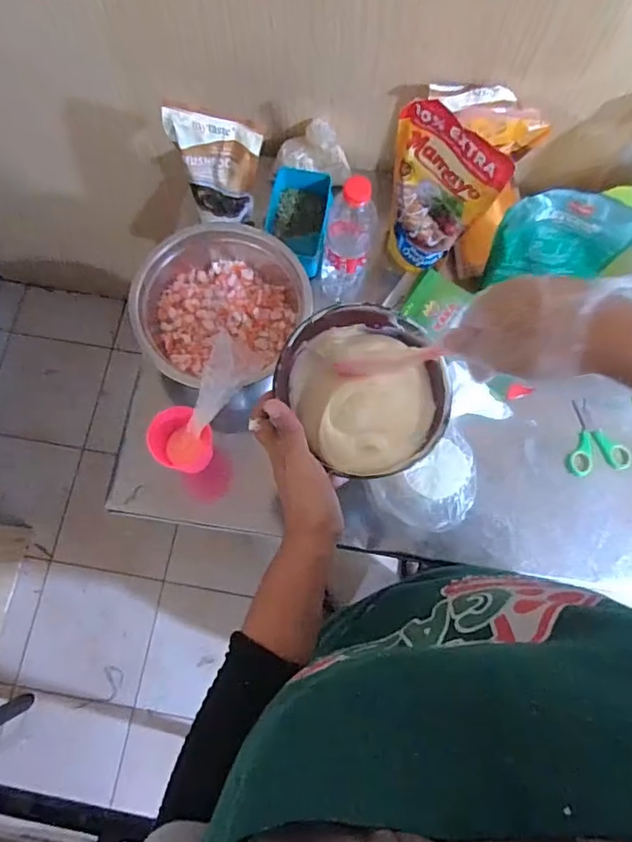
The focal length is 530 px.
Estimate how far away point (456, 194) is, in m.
0.685
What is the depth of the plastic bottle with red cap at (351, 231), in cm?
70.4
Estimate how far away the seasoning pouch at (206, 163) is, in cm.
73.8
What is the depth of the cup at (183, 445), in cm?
67.8
